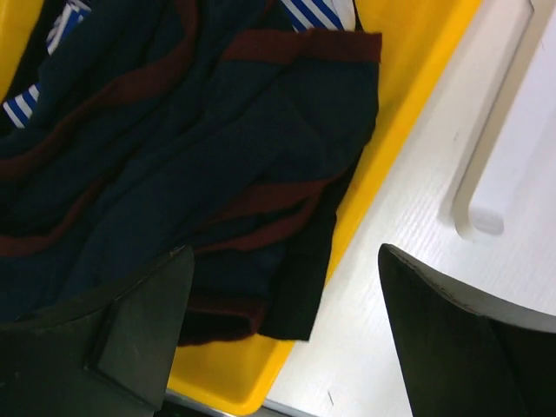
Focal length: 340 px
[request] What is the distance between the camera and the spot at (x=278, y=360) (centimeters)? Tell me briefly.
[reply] Depth: 23.2 cm.
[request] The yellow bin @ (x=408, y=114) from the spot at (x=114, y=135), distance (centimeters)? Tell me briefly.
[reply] 16.7 cm or so.
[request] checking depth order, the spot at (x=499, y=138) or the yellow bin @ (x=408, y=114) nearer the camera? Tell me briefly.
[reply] the yellow bin @ (x=408, y=114)
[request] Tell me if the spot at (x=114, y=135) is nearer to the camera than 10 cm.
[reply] No.
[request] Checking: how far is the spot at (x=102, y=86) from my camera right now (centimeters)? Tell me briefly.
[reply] About 19.1 cm.
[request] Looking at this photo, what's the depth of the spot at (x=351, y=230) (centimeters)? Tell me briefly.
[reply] It's about 20.9 cm away.
